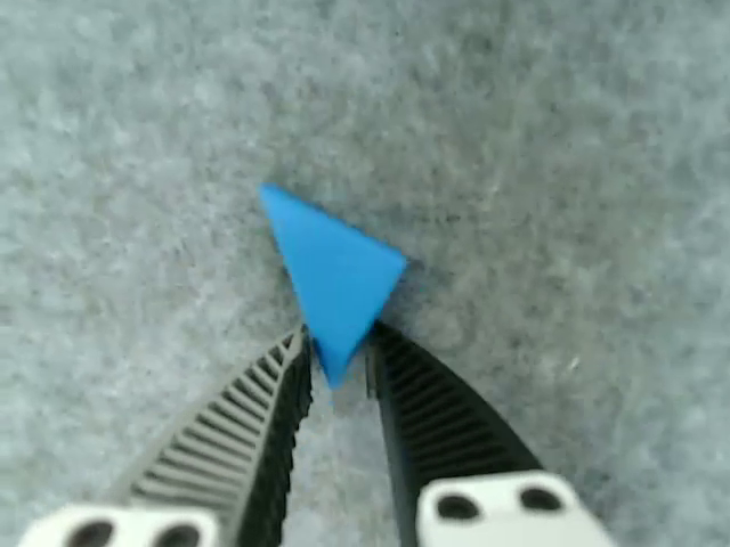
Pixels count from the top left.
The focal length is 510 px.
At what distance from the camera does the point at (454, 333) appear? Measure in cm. around 12.9 cm
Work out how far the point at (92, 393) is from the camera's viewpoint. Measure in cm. around 12.7 cm
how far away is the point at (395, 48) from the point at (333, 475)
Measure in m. around 0.106 m
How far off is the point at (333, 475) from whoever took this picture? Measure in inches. around 5.3 in
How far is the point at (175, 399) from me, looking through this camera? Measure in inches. around 5.0 in
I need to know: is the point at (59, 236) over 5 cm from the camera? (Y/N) Y
